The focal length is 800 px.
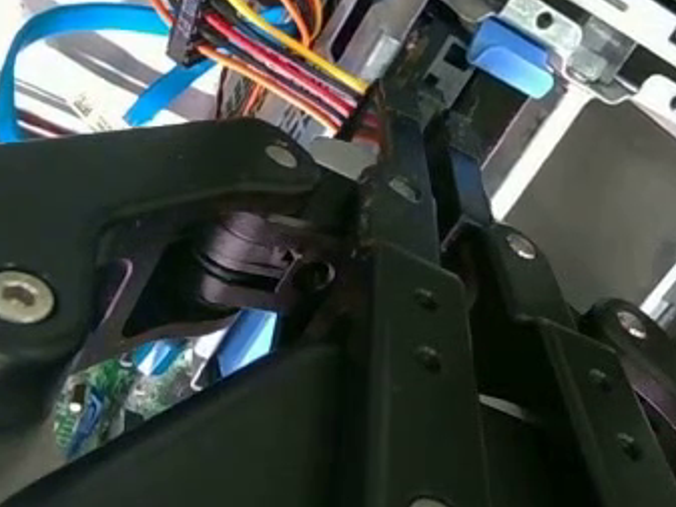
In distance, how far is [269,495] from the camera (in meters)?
0.072

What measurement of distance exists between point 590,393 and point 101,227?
0.059 m

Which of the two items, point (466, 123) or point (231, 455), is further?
point (466, 123)

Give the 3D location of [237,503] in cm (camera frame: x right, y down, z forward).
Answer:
(-0.9, 2.1, 7.0)

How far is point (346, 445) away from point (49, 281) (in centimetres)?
3.2

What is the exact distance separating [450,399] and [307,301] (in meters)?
0.040

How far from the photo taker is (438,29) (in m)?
0.154

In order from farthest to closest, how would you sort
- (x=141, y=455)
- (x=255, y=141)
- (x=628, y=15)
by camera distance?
(x=628, y=15), (x=255, y=141), (x=141, y=455)

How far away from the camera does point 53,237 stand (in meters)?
0.081

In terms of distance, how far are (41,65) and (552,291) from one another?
241mm

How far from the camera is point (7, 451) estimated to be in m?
0.072

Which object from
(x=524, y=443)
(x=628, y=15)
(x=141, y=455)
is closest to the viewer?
(x=141, y=455)

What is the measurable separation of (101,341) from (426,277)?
41 millimetres

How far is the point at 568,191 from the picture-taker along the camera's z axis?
9.89 inches

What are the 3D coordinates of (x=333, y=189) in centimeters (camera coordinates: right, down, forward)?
(-0.1, -1.0, 12.7)

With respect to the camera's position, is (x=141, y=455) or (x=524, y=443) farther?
(x=524, y=443)

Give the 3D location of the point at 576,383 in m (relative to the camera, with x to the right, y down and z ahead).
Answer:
(0.028, 0.015, 0.094)

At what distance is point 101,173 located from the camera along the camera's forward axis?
0.304 feet

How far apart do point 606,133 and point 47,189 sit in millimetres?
196

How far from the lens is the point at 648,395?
114 millimetres

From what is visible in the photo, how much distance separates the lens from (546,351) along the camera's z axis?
0.100 metres

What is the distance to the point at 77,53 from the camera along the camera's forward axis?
0.976ft

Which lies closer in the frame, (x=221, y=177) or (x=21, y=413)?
(x=21, y=413)
